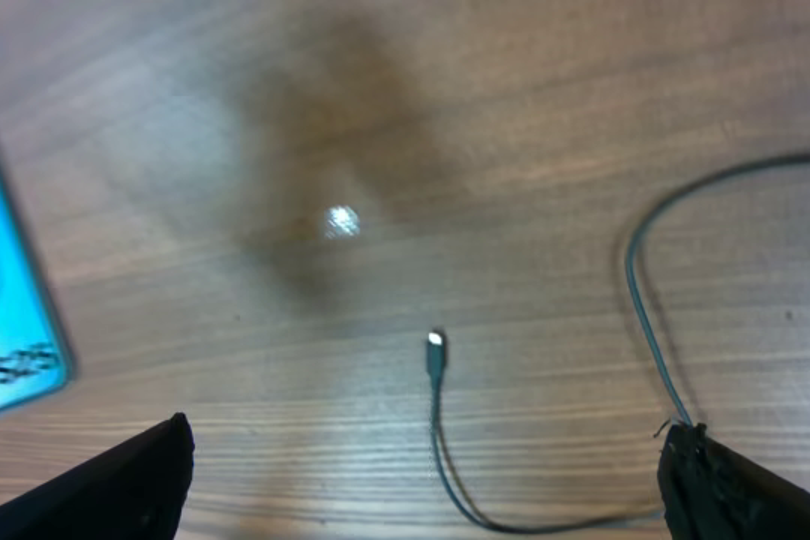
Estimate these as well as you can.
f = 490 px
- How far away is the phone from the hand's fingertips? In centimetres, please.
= 14.9
